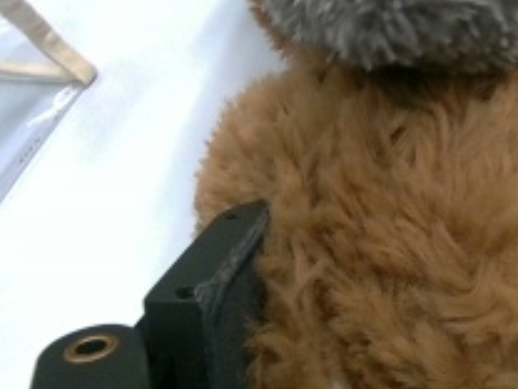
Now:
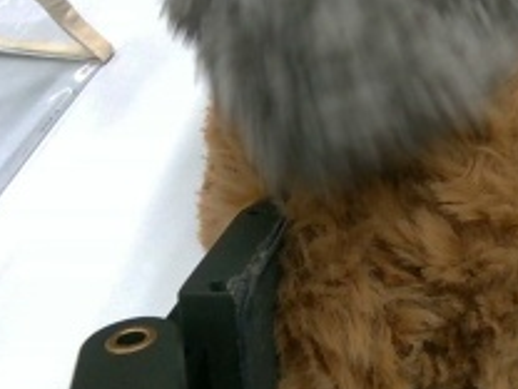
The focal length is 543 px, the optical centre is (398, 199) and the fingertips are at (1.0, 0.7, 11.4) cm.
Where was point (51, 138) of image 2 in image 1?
[32, 167]
